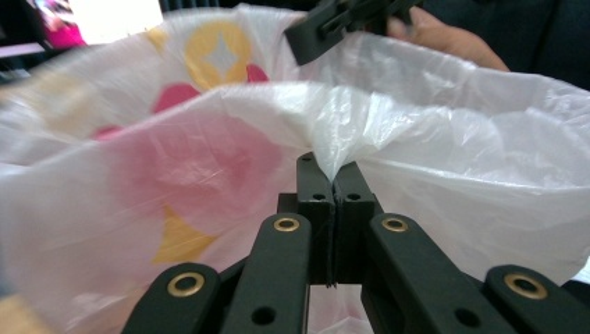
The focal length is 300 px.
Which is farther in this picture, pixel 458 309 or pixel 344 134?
pixel 344 134

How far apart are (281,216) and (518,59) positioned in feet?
4.41

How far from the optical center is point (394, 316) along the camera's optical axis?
0.07 metres

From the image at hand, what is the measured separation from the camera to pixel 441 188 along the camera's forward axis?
14.1 cm

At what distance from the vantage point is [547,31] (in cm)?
100.6

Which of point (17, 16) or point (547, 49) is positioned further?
point (17, 16)

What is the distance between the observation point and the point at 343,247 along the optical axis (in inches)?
3.31

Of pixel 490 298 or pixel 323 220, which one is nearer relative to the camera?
pixel 490 298

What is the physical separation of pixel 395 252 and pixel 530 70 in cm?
136.5

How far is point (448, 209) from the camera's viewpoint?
15.0 centimetres

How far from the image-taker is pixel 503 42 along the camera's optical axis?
1058 millimetres

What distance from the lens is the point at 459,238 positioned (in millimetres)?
160

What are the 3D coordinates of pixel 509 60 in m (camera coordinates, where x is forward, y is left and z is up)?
(1.085, -0.779, 0.387)

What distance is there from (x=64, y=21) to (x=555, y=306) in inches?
89.65

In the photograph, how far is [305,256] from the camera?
62mm

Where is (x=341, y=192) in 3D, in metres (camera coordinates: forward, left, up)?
(0.085, -0.013, -0.007)

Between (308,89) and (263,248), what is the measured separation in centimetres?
7.7
